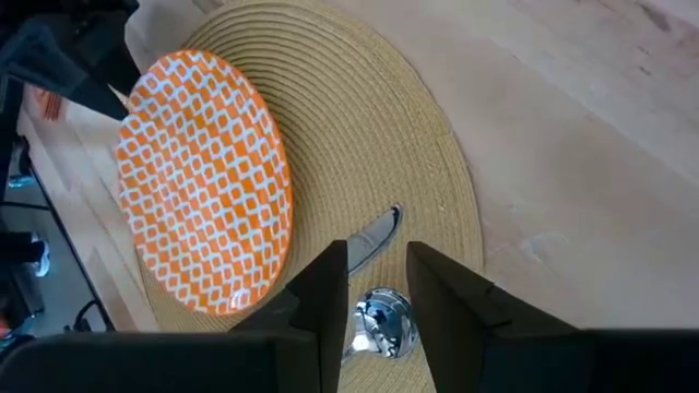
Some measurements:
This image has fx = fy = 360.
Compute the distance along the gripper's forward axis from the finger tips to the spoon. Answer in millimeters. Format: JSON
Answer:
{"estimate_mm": 71}
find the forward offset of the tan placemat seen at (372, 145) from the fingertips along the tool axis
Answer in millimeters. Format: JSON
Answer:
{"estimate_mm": 123}
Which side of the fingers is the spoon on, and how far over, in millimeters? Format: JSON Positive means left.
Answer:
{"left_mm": -12}
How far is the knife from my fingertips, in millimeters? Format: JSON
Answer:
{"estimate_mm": 119}
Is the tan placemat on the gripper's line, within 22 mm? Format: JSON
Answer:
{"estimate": true}
